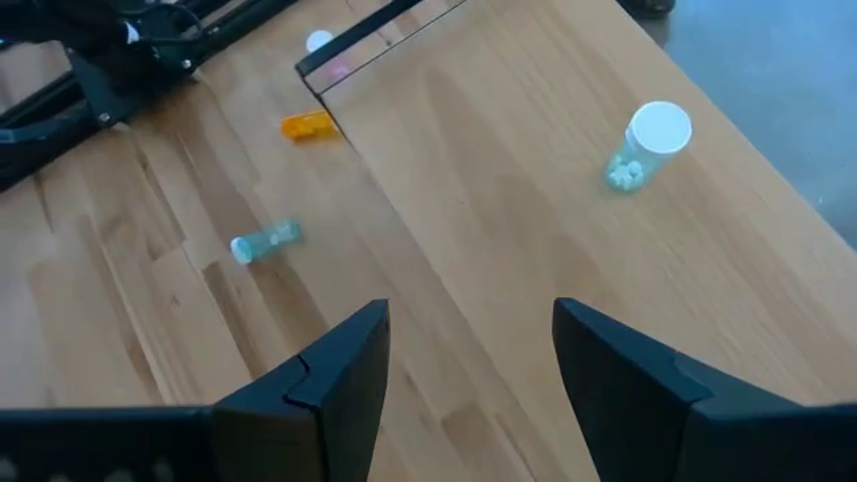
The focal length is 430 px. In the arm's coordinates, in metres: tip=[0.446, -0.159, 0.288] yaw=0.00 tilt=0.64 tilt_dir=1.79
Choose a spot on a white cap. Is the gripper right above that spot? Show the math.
White cap: pixel (659, 127)
Going straight down, the gripper lands at: (496, 339)
Error right in the image ≈ 0.079 m
Error up in the image ≈ 0.091 m
Image right, in the arm's axes = (cos(yaw), sin(yaw)) = (cos(0.00), sin(0.00)) = (1.000, 0.000)
Image up, in the arm's axes = (-sin(yaw), cos(yaw)) = (0.000, 1.000)
Move = error right * image right + error up * image up = 0.079 * (1.000, 0.000) + 0.091 * (0.000, 1.000) = (0.079, 0.091) m
Goal = tip + move = (0.446, -0.159) + (0.079, 0.091) = (0.525, -0.068) m
Length of the move = sqrt(0.079^2 + 0.091^2) = 0.121 m
Lined up (within 0.02 m)? 0.121 >= 0.02, so no
